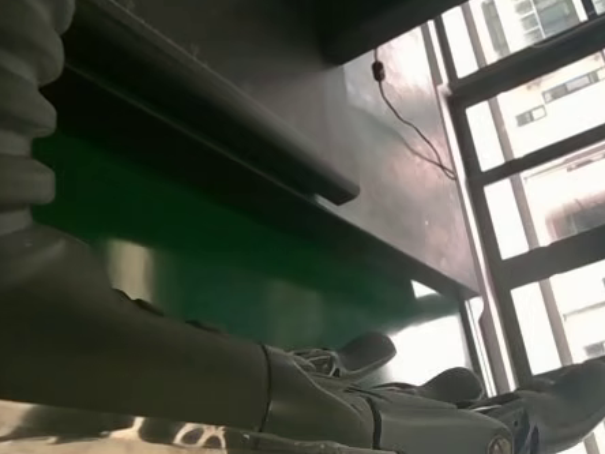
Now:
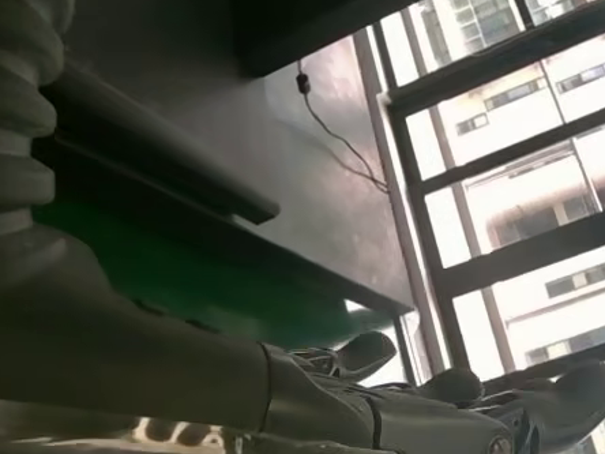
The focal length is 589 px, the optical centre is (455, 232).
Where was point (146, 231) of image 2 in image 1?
[236, 210]
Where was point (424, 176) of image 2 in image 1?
[483, 168]
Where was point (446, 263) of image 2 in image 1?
[504, 255]
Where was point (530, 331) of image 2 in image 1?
[588, 326]
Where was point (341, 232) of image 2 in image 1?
[411, 216]
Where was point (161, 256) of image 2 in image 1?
[249, 234]
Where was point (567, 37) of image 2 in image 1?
out of view
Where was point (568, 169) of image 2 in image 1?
out of view
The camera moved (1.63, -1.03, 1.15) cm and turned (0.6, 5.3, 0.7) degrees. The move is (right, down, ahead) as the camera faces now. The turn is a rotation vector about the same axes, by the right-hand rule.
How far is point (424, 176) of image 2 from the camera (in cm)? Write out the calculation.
Match in image 1: (483, 168)
Lens distortion: small
Corrected for the turn = (483, 168) rotated by (-0.6, -5.3, -0.7) degrees = (428, 174)
Shift in x = 428 - 424 = 4 px, too small to triangulate
Depth ~ 384.5 cm
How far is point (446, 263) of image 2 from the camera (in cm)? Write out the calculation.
Match in image 1: (504, 255)
Lens distortion: small
Corrected for the turn = (504, 255) rotated by (-0.6, -5.3, -0.7) degrees = (450, 261)
Shift in x = 450 - 446 = 4 px, too small to triangulate
Depth ~ 360.8 cm
